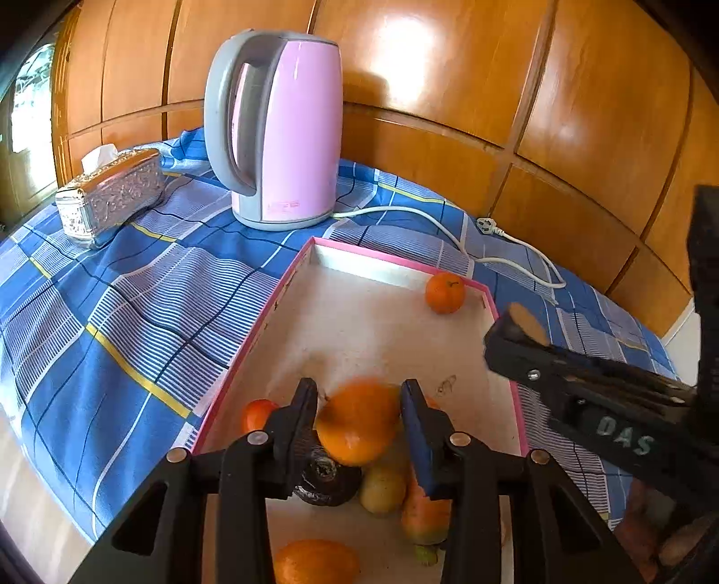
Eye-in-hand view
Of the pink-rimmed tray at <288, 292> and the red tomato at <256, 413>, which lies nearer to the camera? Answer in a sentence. In this photo, of the pink-rimmed tray at <288, 292> and the red tomato at <256, 413>, the one closer to the camera is the red tomato.
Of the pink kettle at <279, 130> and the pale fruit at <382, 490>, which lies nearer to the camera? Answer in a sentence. In this photo, of the pink kettle at <279, 130> and the pale fruit at <382, 490>, the one closer to the camera is the pale fruit.
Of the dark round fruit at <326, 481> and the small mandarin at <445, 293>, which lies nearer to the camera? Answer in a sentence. In this photo, of the dark round fruit at <326, 481> and the small mandarin at <445, 293>, the one closer to the camera is the dark round fruit.
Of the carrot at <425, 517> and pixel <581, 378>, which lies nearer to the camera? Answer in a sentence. In this photo, of the carrot at <425, 517> and pixel <581, 378>, the one closer to the camera is pixel <581, 378>.
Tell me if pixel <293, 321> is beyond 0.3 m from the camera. no
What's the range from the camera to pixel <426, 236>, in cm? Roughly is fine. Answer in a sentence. The range from the camera to pixel <426, 236> is 33 cm.
